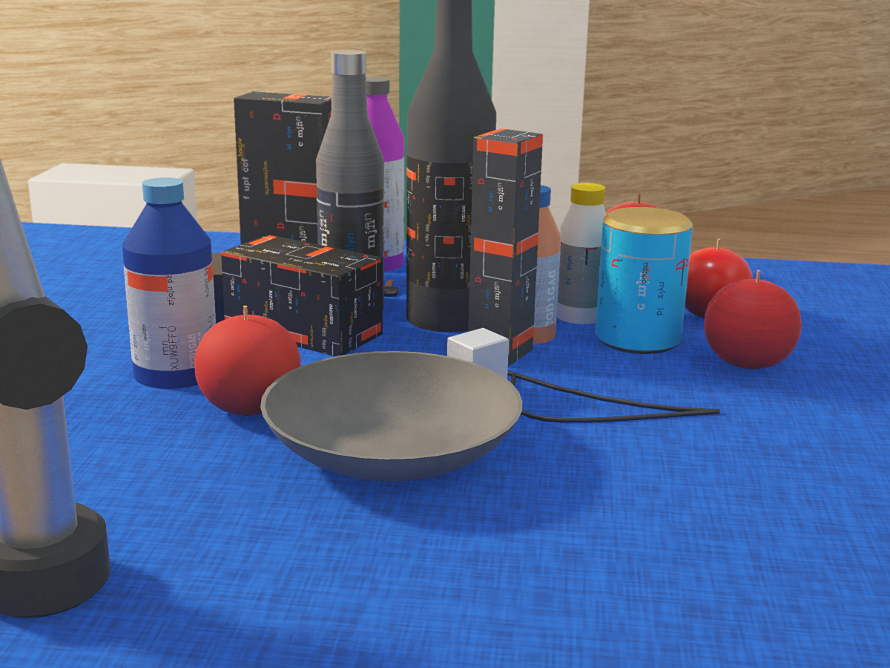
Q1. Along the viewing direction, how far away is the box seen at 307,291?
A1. 93.2 centimetres

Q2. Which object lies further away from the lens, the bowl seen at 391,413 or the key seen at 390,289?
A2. the key

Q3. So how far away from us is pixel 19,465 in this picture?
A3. 57.3 centimetres

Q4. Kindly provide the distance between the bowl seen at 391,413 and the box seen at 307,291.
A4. 16.1 centimetres

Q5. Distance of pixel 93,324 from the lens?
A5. 99.8 centimetres

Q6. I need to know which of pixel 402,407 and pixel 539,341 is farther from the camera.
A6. pixel 539,341

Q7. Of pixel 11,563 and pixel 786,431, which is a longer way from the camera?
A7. pixel 786,431

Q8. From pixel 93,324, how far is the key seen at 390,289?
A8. 27.5 centimetres

